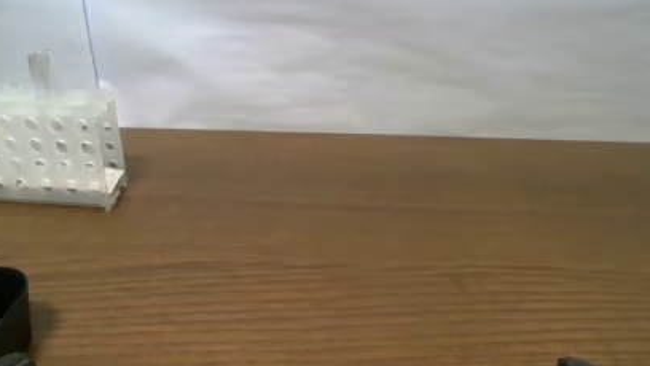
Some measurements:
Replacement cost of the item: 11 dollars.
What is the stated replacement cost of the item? 11 dollars
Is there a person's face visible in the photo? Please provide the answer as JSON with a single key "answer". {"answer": "no"}
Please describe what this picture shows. The picture shows a brown wood-grain surface before a pale backdrop, with a white rack full of round holes at the upper left and part of a dark object at the lower left.
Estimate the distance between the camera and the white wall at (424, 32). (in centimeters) 59.0
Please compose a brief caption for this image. A mostly bare wooden surface with a perforated white rack at its left side.
